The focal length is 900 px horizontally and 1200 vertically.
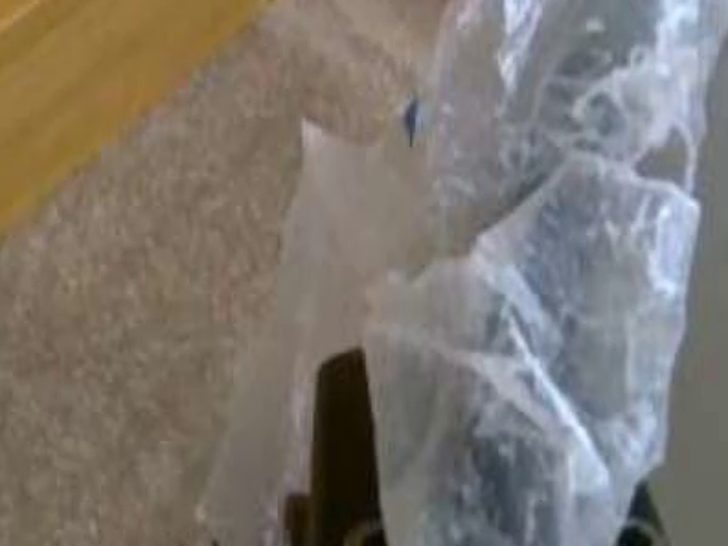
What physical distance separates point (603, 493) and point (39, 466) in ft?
0.999

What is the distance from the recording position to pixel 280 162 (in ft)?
1.508

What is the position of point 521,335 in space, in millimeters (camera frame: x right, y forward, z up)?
(18, 102, -6)

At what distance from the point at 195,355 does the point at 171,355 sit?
10 mm

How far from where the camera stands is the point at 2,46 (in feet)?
1.141

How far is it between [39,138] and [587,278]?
1.098 ft

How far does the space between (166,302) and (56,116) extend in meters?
0.077

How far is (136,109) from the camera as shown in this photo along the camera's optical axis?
0.447 meters

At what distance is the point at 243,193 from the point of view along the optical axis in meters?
0.446

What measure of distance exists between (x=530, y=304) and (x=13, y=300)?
33.2 centimetres

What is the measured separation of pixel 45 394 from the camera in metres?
0.372

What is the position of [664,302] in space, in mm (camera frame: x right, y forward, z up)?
(35, 105, -3)

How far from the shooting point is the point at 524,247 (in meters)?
0.105

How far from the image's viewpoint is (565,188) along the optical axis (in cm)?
10.7

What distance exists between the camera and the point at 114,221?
0.420 m

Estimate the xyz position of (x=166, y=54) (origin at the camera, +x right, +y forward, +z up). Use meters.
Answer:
(-0.097, 0.447, 0.080)

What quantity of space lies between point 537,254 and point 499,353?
0.034ft

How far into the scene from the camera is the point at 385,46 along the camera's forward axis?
519 millimetres
